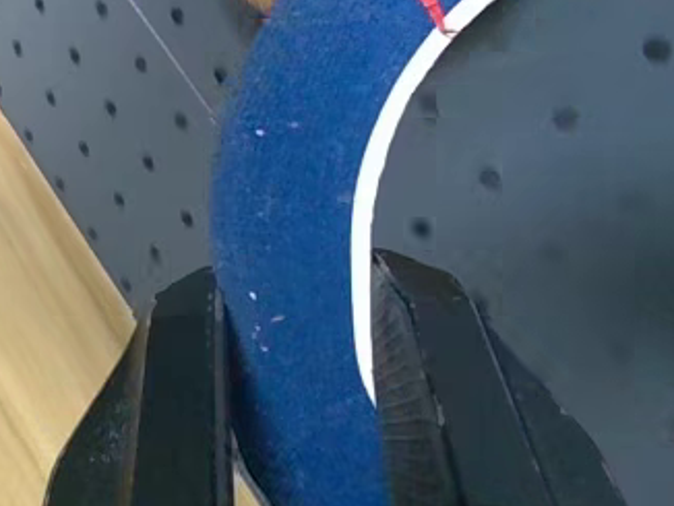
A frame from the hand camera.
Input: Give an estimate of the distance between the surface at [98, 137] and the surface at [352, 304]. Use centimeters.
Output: 19.4 centimeters
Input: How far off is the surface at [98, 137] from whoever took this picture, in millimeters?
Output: 265 millimeters
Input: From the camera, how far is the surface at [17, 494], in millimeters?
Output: 254 millimeters
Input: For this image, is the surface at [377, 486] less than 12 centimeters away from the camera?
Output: yes
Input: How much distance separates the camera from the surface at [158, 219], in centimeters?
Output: 26.2 centimeters
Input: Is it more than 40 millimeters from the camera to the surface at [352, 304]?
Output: yes
